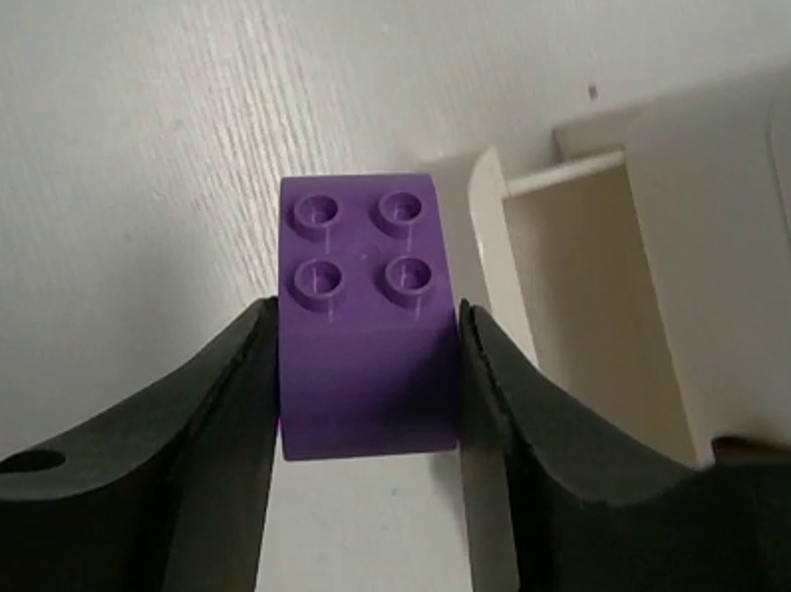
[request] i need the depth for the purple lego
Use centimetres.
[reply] 13.2 centimeters
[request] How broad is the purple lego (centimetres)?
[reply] 3.0 centimeters
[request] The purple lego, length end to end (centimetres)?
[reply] 5.2 centimeters
